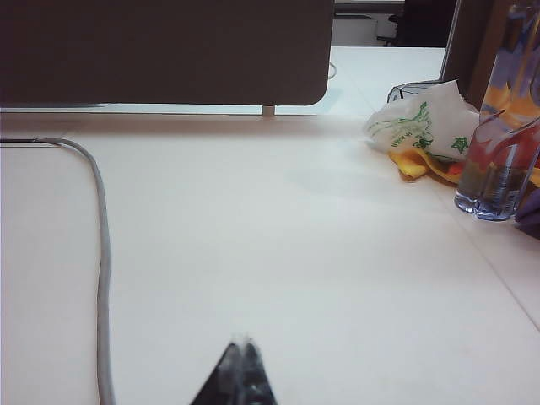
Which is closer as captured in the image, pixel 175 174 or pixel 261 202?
pixel 261 202

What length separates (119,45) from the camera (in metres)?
0.614

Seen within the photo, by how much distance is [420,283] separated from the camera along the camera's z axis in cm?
33.2

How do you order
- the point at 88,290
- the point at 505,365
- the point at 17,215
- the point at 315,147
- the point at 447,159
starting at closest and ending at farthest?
the point at 505,365, the point at 88,290, the point at 17,215, the point at 447,159, the point at 315,147

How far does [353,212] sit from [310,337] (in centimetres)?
18.2

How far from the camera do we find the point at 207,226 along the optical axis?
1.311 feet

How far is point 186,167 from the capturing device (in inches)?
20.35

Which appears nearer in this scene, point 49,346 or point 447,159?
point 49,346

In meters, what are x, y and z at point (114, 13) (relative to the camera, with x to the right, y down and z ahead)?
(-0.244, -0.287, 0.587)

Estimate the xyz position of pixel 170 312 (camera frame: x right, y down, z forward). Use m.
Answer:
(-0.081, 0.086, 0.298)

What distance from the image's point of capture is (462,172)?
42.7 centimetres

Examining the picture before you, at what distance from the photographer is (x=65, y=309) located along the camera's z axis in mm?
299

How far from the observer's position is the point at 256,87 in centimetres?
65.8

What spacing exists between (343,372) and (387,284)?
9.9cm

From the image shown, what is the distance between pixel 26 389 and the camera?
0.240 m

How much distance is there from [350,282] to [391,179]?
214 mm

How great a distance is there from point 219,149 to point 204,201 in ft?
0.487

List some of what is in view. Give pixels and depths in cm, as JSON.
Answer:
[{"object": "bottle", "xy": [498, 173], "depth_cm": 39.2}, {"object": "plastic bag", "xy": [417, 126], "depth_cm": 50.5}]
